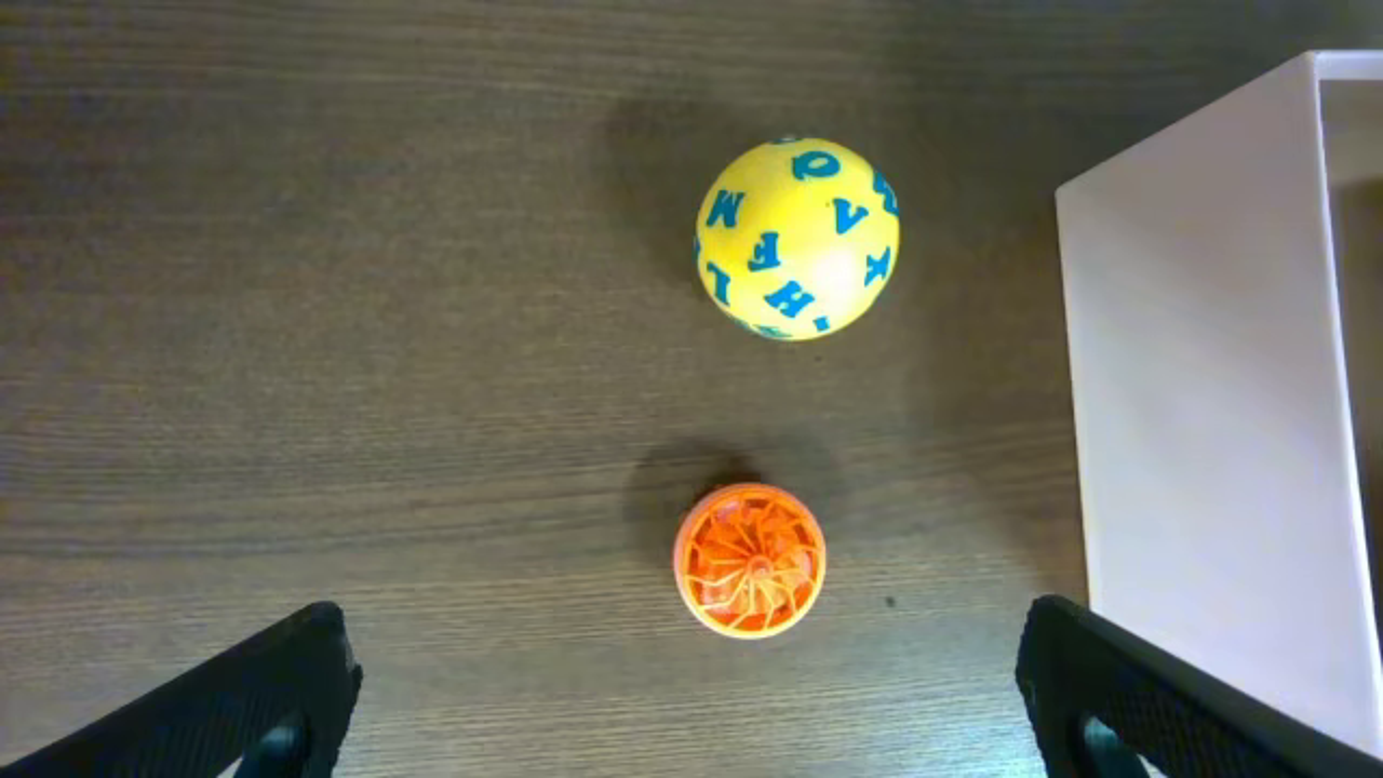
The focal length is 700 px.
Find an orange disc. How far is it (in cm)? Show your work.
Location: (753, 560)
Edges: (749, 483), (749, 638)
Span in the image = 638 - 483 = 155 px
Physical span ≈ 5.2 cm
Distance from the camera = focal length * physical span / span in the image = 700 * 5.2 / 155 = 23.5 cm
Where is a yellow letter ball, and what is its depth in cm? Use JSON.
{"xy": [798, 238], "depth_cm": 20.5}
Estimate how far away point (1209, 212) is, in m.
0.211
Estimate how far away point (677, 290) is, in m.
0.264
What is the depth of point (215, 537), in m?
0.239
